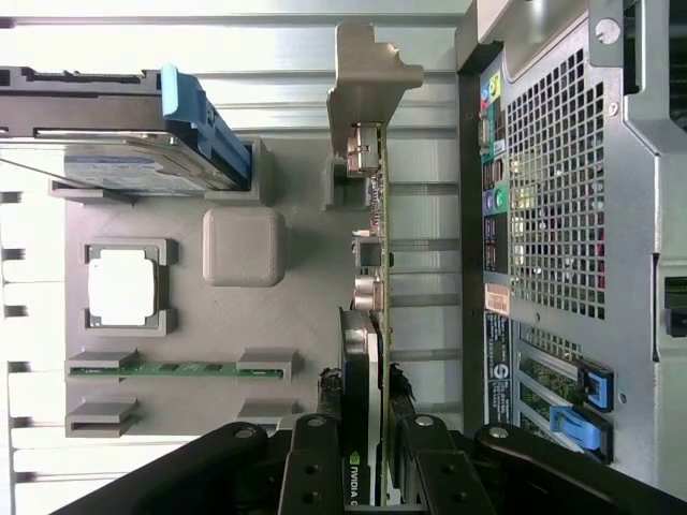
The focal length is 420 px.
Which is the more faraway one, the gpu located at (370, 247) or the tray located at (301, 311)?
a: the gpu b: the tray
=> b
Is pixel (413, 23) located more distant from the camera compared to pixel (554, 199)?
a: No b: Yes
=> b
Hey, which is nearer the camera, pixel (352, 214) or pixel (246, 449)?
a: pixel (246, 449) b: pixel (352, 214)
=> a
